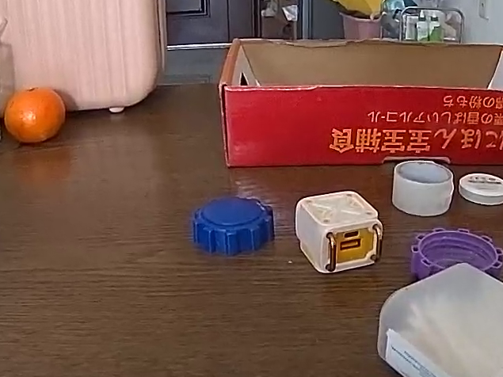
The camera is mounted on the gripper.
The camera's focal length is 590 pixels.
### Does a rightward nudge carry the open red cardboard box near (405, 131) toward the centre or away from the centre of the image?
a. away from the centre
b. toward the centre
a.

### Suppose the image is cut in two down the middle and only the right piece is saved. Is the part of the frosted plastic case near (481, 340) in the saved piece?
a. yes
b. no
a.

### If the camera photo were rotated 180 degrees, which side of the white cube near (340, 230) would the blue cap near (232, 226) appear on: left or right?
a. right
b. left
a.

